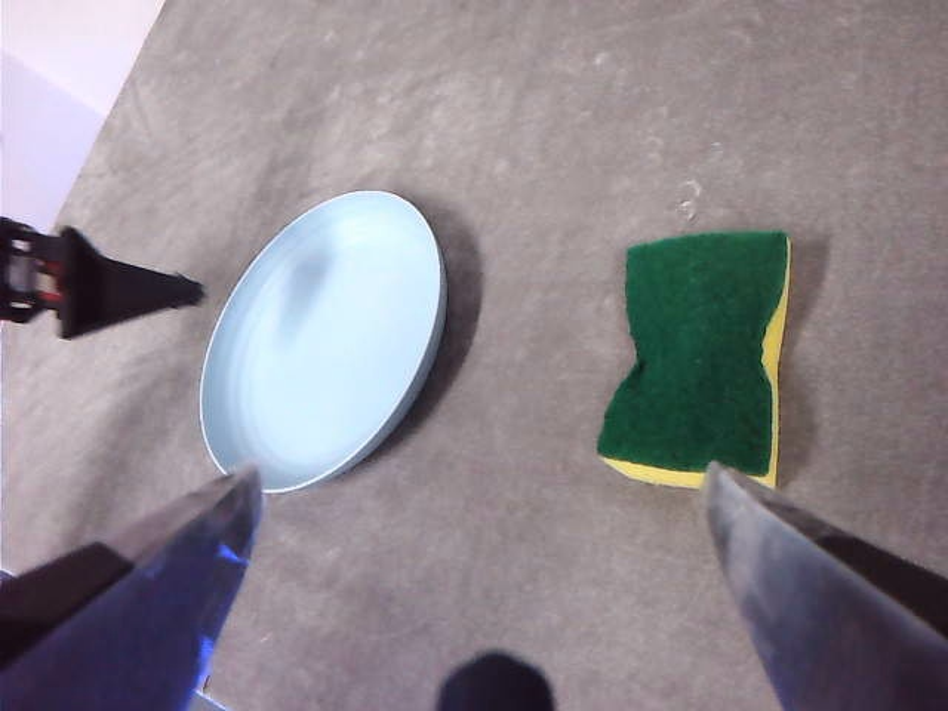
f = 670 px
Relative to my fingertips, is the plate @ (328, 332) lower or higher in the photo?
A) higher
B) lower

A

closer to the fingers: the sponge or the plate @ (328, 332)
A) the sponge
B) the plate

A

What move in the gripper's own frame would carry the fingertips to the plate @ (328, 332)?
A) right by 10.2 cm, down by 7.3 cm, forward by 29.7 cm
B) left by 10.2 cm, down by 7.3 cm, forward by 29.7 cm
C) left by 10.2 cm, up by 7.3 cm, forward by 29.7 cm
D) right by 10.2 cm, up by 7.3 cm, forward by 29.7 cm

B

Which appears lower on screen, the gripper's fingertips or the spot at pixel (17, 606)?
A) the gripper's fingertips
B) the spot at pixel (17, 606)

B

